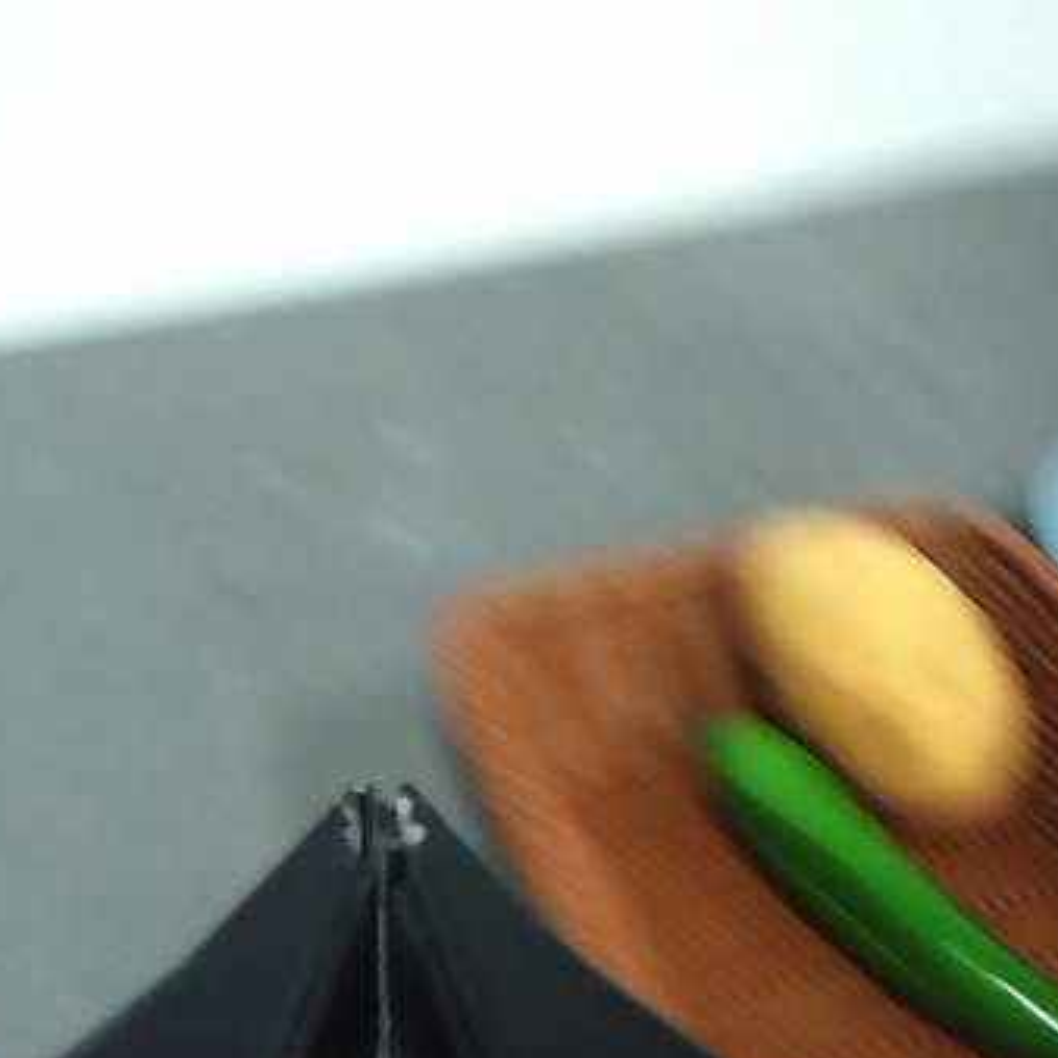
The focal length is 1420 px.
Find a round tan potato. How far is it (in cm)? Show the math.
Pixel: (890, 668)
Opposite edges: (748, 531), (1016, 799)
Apparent size = √((1016 − 748)² + (799 − 531)²) = 379 px
Real size ≈ 11.2 cm
Depth = focal length × real size / apparent size = 1420 × 11.2 / 379 = 42.0 cm
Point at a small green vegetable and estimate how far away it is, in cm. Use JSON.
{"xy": [790, 809], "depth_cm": 39.4}
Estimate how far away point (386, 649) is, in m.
0.533
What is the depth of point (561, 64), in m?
0.773
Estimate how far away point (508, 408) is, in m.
0.675
